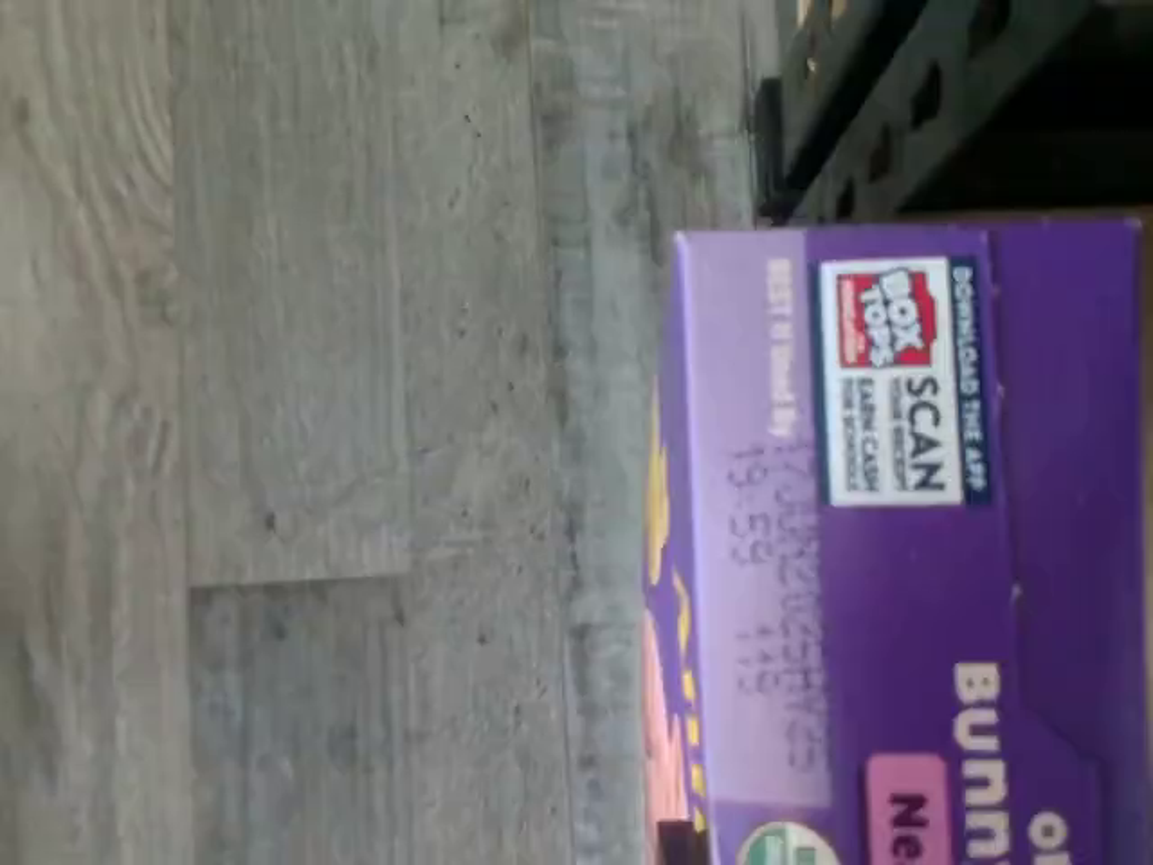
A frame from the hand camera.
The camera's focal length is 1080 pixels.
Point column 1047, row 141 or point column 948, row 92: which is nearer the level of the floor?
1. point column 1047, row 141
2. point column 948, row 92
1
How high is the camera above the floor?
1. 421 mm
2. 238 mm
1
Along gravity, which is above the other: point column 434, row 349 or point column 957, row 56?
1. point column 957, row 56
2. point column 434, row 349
1
